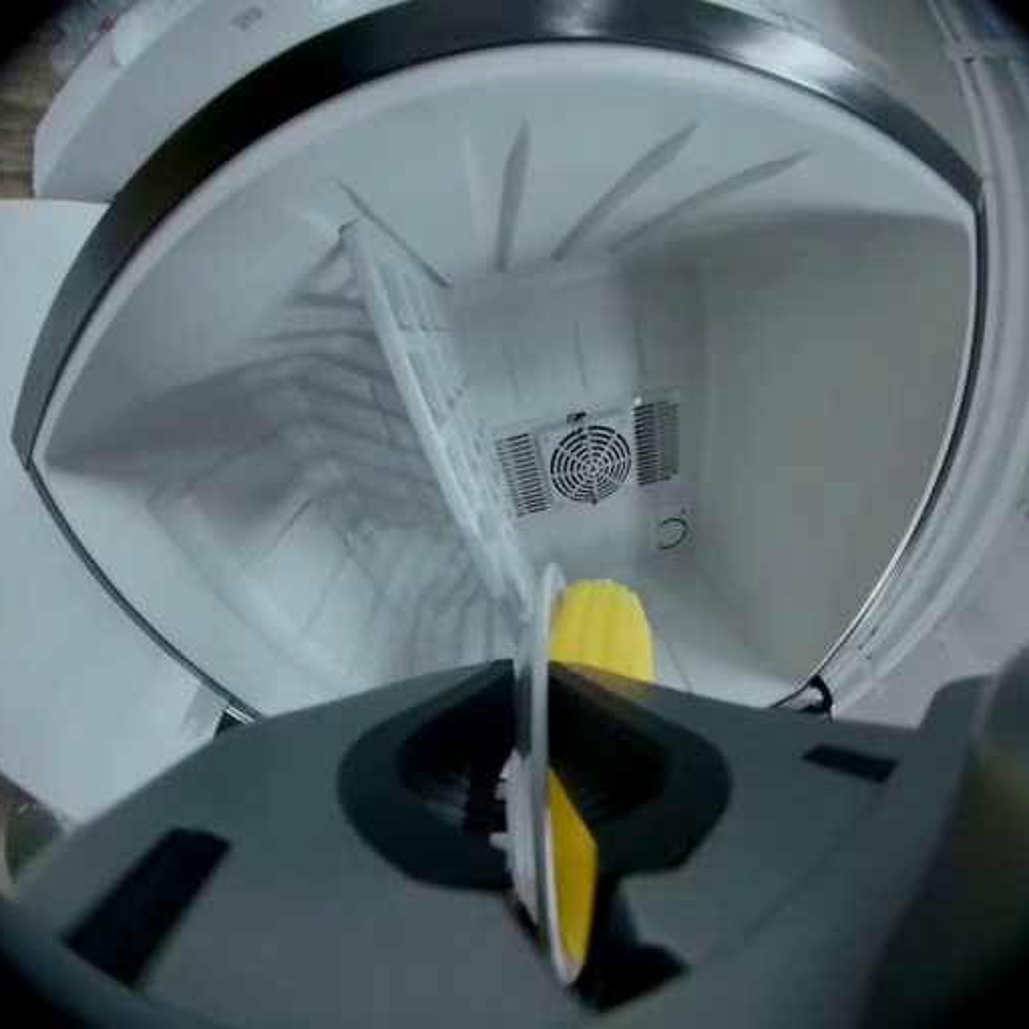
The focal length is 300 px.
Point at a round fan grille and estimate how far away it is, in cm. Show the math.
Position in the image: (589, 463)
Opposite edges: (553, 482), (628, 445)
Apparent span = √((628 − 553)² + (482 − 445)²) = 84 px
Physical span ≈ 8.2 cm
Distance = focal length × physical span ÷ apparent span = 300 × 8.2 ÷ 84 = 29.3 cm
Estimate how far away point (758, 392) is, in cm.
20.1
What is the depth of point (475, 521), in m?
0.117
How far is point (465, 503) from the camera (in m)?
0.110
